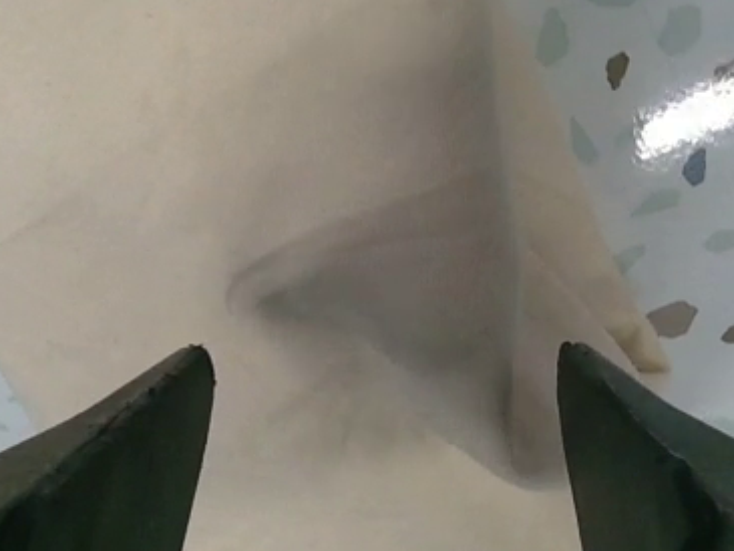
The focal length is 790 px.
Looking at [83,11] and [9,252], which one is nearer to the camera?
[83,11]

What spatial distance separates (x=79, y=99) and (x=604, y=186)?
0.472 ft

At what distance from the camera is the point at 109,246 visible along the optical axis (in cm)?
20.5

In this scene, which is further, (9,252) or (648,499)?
(9,252)

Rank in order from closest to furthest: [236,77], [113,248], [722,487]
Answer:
[722,487], [236,77], [113,248]

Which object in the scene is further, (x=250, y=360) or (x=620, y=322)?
(x=620, y=322)

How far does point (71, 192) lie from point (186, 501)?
0.321ft

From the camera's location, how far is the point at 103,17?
0.175 metres

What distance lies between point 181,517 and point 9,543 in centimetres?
5.8

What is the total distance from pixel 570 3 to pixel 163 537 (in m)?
0.166

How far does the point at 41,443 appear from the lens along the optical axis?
0.102 meters

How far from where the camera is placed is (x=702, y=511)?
7.6cm

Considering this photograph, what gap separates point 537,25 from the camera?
212 millimetres

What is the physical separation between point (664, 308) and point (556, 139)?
64 mm

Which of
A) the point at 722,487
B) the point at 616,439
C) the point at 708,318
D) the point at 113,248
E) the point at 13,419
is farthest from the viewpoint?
the point at 13,419

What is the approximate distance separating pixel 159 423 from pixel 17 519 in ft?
0.133

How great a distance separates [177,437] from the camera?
13.0 centimetres

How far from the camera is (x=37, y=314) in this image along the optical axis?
0.225 meters

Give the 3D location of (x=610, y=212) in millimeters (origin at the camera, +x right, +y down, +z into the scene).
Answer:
(73, -19, 229)

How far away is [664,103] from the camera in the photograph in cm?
21.2

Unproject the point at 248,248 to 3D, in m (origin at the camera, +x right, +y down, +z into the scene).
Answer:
(-0.028, -0.007, 0.192)

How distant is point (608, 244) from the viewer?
0.233 m

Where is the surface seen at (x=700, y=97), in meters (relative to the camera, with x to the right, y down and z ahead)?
(0.093, -0.050, 0.209)
